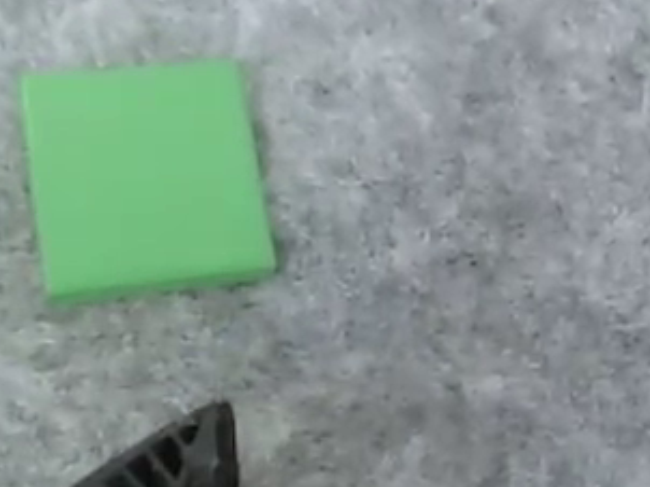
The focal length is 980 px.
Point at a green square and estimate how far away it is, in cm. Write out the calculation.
Location: (145, 182)
Endpoints: (28, 190), (259, 164)
Apparent span = √((259 − 28)² + (190 − 164)²) = 232 px
Physical span ≈ 3.6 cm
Distance = focal length × physical span ÷ apparent span = 980 × 3.6 ÷ 232 = 15.2 cm
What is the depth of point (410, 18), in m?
0.178
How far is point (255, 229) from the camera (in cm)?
15.4
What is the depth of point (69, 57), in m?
0.164
